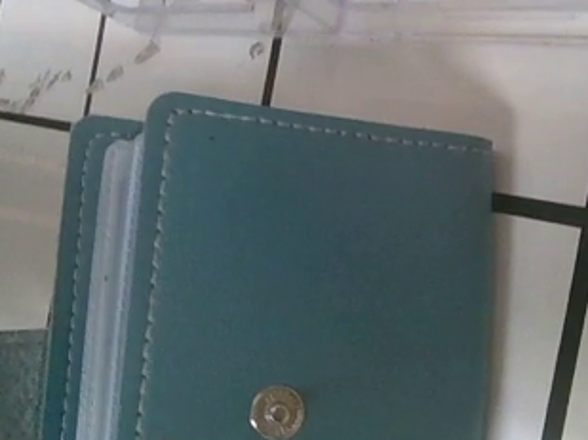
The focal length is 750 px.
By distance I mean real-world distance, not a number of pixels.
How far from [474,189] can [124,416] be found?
7.5 centimetres

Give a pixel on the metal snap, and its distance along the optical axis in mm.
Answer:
[273,408], 126 mm

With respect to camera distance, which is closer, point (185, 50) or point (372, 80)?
point (372, 80)

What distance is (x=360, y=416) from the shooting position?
0.434ft

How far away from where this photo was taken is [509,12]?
15.0 cm

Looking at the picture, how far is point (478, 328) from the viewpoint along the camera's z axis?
5.65 inches

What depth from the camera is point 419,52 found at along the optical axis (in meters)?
0.167

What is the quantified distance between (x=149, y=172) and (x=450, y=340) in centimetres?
6.3

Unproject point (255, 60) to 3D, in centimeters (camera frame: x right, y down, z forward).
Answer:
(-1.0, -4.4, 21.0)

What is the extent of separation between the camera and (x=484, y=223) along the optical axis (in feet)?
0.477

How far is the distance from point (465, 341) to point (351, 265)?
2.9cm

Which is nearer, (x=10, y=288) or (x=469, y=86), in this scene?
(x=469, y=86)

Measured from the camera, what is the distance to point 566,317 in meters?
0.136

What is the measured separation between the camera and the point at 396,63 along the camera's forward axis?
0.172 meters

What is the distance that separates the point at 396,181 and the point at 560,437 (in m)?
0.056

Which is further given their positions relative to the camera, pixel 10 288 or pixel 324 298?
pixel 10 288

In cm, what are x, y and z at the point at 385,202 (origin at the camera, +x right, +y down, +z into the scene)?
(1.7, -0.3, 13.6)

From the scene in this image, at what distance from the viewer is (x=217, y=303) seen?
0.402 ft
